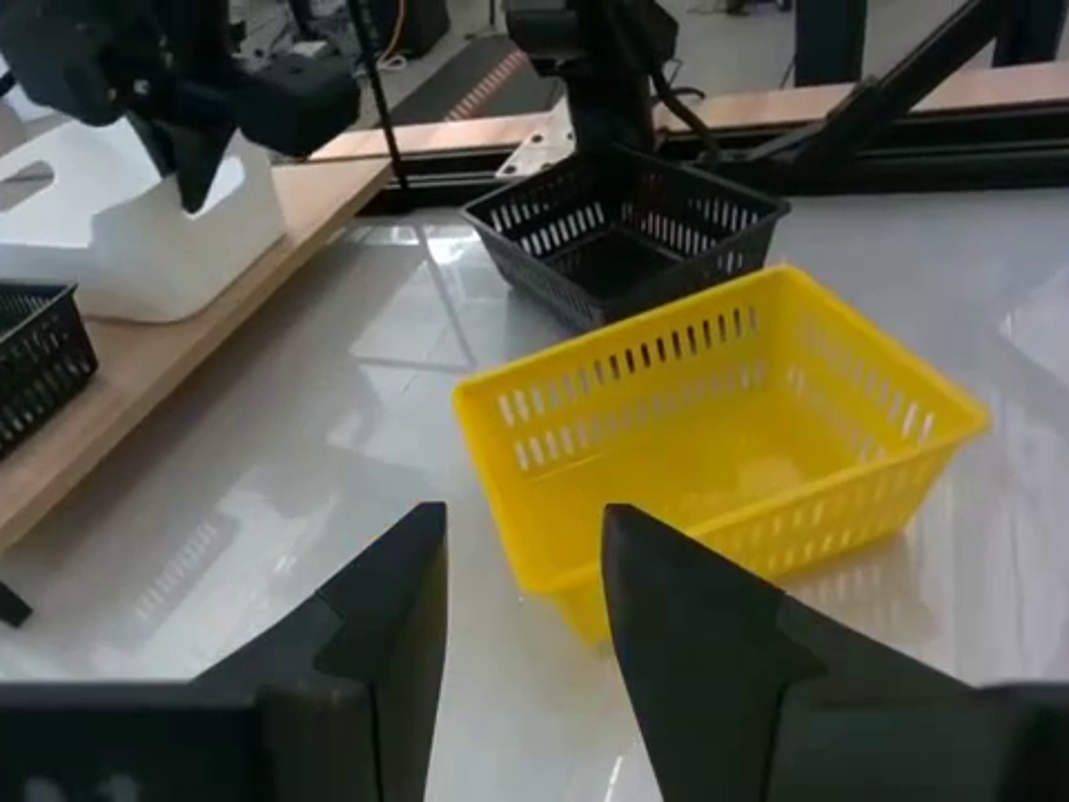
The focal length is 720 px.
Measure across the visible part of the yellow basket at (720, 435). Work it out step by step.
Real size ≈ 11.6 cm
Opposite edges: (679, 301), (782, 579)
Apparent size = √((782 - 679)² + (579 - 301)²) = 296 px
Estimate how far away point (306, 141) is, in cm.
33.1
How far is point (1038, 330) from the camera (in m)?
0.330
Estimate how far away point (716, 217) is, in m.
0.392
